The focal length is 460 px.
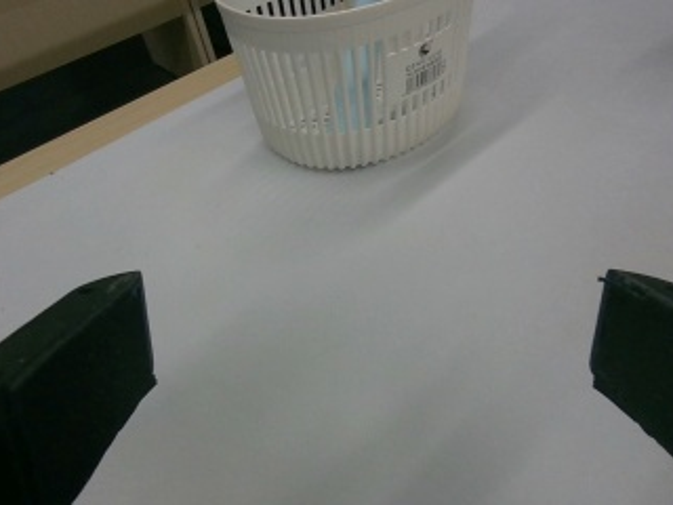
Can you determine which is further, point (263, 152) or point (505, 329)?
point (263, 152)

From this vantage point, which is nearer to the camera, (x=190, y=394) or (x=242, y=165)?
(x=190, y=394)

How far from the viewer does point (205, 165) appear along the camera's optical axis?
0.325 m

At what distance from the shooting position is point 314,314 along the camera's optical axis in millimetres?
233

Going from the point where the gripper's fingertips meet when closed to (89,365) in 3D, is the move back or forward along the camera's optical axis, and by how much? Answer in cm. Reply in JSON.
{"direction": "back", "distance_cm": 4.5}

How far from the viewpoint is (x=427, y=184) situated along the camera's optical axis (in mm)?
287

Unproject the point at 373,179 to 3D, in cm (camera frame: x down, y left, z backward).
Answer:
(-4.7, -2.4, -29.4)

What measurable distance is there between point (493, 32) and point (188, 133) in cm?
28.5

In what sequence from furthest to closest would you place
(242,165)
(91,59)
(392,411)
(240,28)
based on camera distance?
(91,59), (242,165), (240,28), (392,411)

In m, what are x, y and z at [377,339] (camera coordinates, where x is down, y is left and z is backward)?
(0.042, -0.020, -0.217)

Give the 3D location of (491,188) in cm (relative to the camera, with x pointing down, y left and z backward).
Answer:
(-3.9, -9.4, -27.8)

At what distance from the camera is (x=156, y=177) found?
0.321 metres

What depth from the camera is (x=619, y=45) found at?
36.9 cm

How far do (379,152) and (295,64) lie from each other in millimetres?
76

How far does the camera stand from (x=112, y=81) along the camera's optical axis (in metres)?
2.093

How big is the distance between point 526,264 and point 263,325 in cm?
14.1

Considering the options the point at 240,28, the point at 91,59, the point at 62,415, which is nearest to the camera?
the point at 62,415

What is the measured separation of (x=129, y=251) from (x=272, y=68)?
138 millimetres

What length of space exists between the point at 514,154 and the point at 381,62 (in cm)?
11.1

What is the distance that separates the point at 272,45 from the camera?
240 millimetres

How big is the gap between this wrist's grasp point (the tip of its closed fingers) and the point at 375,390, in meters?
0.104

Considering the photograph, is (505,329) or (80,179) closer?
(505,329)

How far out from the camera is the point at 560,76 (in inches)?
13.76

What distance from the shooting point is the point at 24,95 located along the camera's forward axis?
2093mm

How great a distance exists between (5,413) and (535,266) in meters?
0.236

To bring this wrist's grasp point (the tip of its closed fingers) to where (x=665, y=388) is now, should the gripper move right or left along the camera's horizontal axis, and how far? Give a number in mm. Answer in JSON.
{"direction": "right", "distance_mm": 44}

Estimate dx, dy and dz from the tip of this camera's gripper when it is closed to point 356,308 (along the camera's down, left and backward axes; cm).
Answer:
(2.2, -0.1, -12.1)
